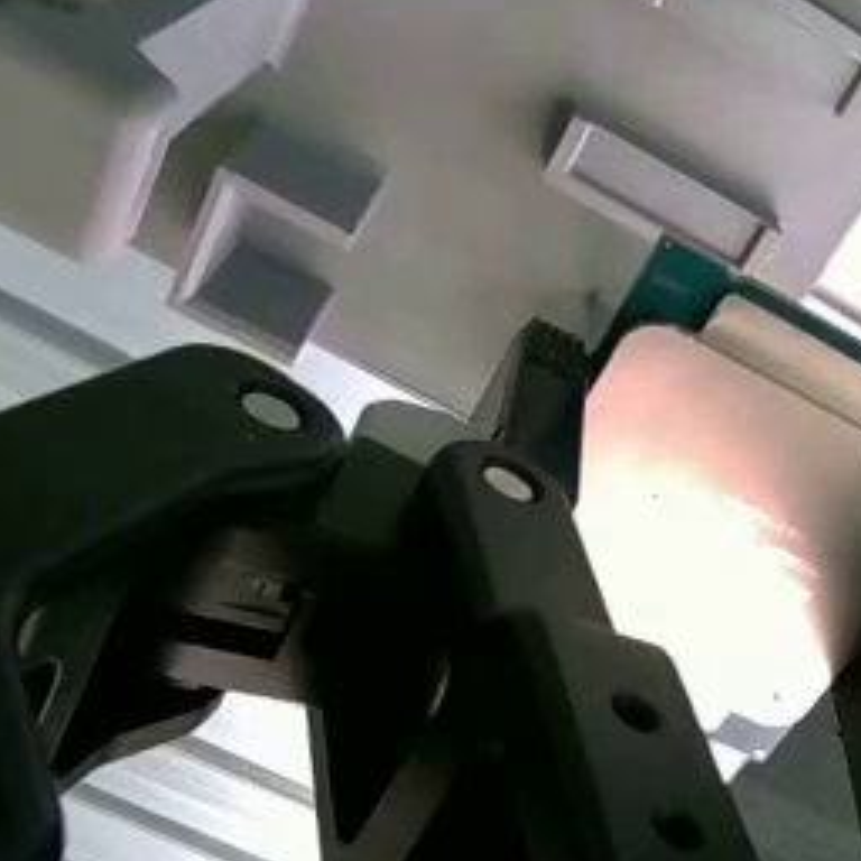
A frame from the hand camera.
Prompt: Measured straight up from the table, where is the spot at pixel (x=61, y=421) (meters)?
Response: 0.247

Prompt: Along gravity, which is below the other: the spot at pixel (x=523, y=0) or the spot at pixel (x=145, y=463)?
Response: spot at pixel (x=523, y=0)

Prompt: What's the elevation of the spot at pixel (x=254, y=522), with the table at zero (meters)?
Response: 0.244

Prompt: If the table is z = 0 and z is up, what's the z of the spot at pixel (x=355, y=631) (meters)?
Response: 0.243

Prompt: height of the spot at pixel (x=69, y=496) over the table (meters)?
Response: 0.255

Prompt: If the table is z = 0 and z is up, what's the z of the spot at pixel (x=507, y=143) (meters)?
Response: 0.000

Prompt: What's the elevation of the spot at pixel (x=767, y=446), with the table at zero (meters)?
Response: 0.202

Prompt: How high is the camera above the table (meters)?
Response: 0.331

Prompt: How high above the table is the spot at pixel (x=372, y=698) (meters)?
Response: 0.245

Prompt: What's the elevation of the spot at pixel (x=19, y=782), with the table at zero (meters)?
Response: 0.282

